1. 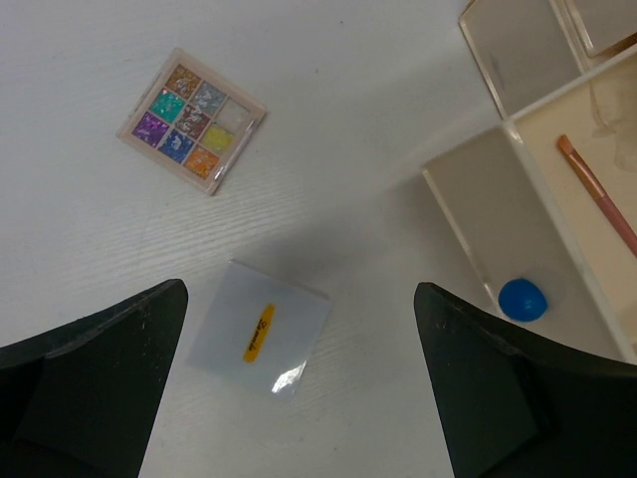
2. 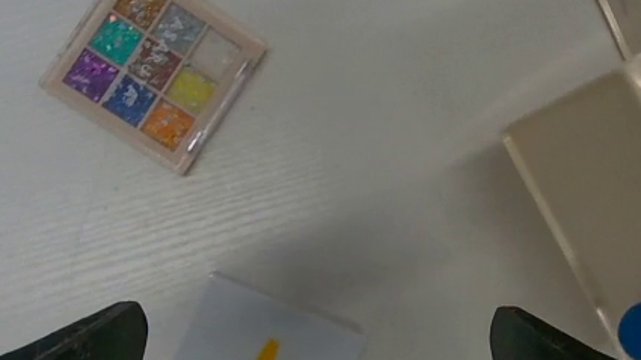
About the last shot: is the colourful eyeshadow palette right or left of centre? left
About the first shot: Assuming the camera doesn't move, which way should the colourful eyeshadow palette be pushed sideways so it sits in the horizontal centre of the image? right
